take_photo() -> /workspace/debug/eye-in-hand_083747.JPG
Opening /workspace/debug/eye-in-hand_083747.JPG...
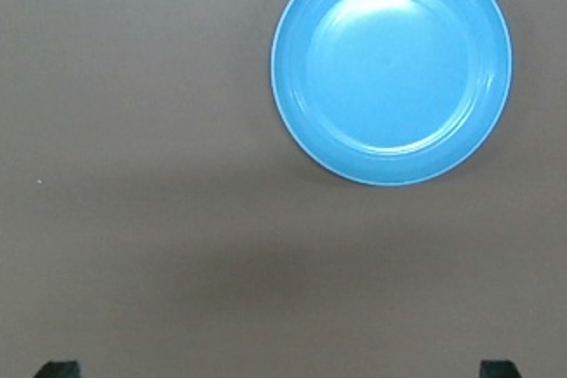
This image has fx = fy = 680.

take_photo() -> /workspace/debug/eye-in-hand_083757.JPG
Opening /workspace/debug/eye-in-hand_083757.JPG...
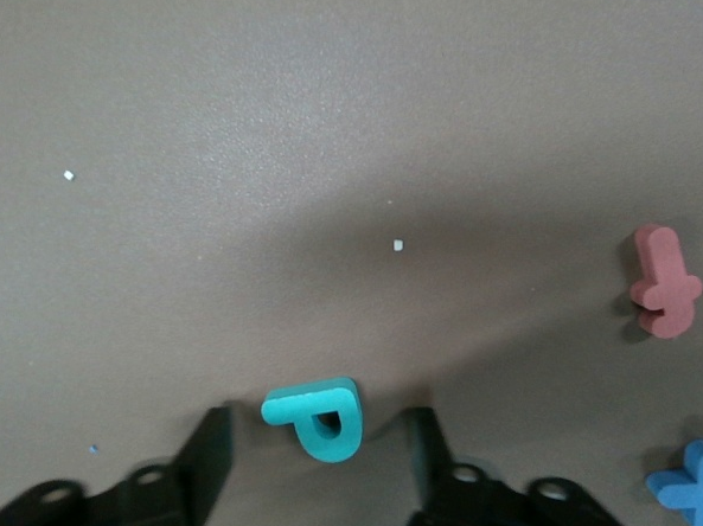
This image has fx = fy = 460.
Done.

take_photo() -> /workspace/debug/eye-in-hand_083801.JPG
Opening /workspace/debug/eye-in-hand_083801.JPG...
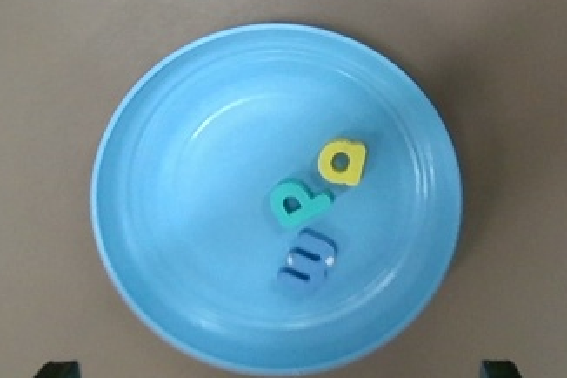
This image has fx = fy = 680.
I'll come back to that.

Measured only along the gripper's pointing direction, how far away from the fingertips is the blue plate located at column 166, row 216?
8.3 in.
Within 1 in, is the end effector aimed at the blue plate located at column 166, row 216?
No.
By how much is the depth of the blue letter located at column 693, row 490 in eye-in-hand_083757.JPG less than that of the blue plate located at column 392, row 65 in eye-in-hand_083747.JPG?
16.6 in.
